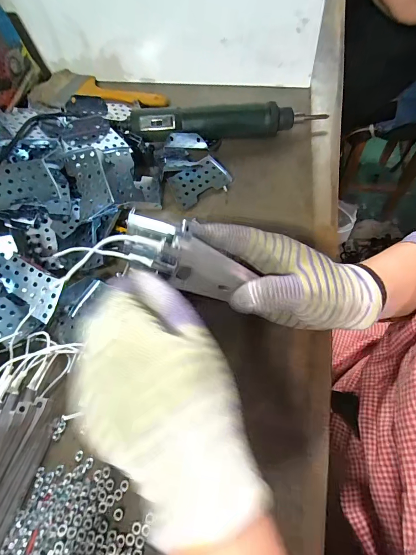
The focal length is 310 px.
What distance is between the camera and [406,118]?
81.4 centimetres

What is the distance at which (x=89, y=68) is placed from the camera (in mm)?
463

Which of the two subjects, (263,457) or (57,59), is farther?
(57,59)

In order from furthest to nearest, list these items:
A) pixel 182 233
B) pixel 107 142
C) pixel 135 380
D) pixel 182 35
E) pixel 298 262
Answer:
pixel 182 35, pixel 107 142, pixel 298 262, pixel 182 233, pixel 135 380

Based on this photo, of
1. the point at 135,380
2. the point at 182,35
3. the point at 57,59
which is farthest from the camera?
the point at 57,59

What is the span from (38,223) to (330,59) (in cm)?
48.4

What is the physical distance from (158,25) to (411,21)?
0.630m

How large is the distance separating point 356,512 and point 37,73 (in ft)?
2.179

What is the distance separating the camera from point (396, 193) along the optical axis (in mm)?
1242

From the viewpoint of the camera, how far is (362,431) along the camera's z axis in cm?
29.4

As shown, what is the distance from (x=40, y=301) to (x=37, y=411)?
0.100 meters

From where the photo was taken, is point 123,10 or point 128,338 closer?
point 128,338

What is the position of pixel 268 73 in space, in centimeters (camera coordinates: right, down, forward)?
(8.5, -28.9, 42.5)

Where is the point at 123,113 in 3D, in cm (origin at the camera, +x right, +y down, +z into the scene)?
(-12.1, -23.6, 43.5)

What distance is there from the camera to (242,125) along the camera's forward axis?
0.389 metres

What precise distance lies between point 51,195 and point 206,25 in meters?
0.281

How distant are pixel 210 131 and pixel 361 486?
416 mm

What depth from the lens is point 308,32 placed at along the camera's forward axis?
14.73 inches

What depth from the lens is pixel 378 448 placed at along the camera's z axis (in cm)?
27.3

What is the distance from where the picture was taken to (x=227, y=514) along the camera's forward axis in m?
0.145

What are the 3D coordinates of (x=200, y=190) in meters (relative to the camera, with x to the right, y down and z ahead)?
(-0.008, -0.106, 0.370)

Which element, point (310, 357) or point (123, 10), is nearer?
point (310, 357)

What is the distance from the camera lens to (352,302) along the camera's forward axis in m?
0.237
